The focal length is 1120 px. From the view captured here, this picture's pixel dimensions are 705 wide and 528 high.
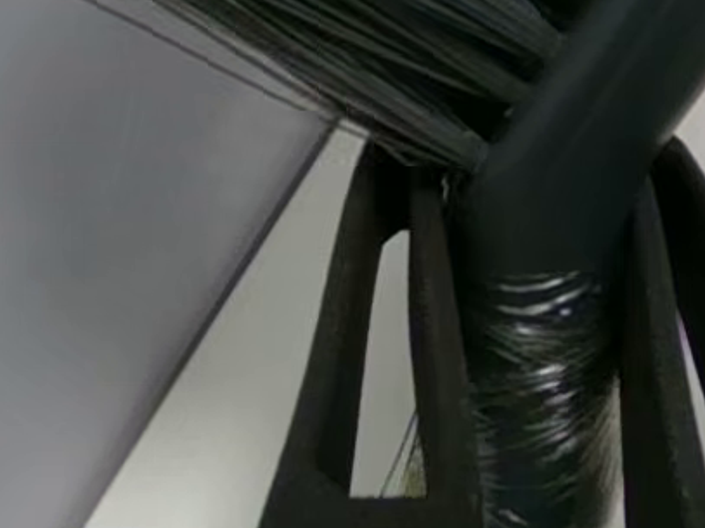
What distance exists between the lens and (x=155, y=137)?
7.72 inches

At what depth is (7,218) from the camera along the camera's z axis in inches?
7.13

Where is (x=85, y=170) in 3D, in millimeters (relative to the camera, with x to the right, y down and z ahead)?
(-44, -16, 188)

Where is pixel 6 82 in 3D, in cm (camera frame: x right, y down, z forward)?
(-5.1, -2.7, 17.0)

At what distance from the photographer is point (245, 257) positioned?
22.8cm

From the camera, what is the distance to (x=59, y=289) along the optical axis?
0.196 meters

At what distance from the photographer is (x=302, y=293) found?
220 millimetres

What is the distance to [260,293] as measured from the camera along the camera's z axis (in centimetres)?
22.4

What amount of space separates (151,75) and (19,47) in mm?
26

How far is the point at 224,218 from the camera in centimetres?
21.9

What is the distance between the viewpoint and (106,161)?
0.191 m

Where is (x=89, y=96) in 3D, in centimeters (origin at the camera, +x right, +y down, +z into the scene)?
(-4.2, -2.7, 18.2)

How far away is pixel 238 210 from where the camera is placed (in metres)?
0.221
